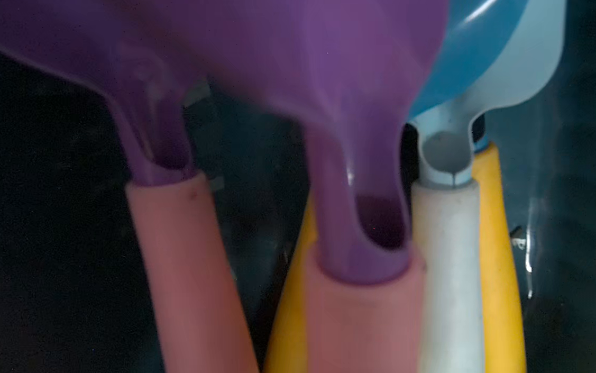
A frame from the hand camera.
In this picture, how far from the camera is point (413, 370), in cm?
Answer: 5.8 cm
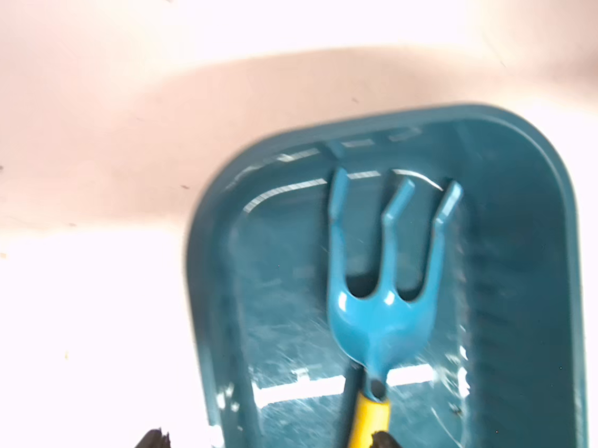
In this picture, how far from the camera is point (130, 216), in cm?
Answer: 18.7 cm
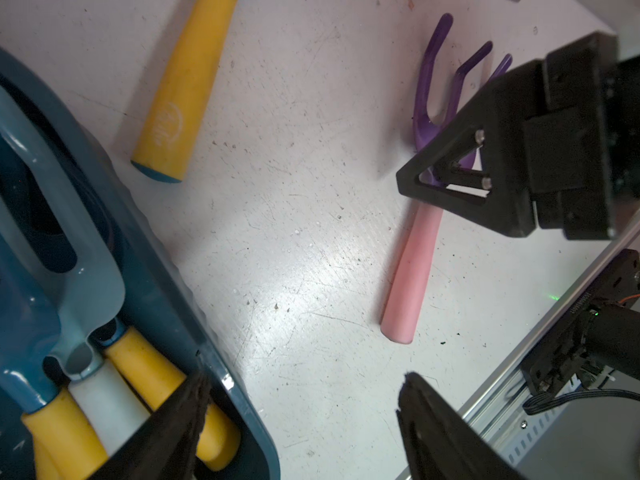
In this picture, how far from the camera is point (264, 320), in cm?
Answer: 18.6 cm
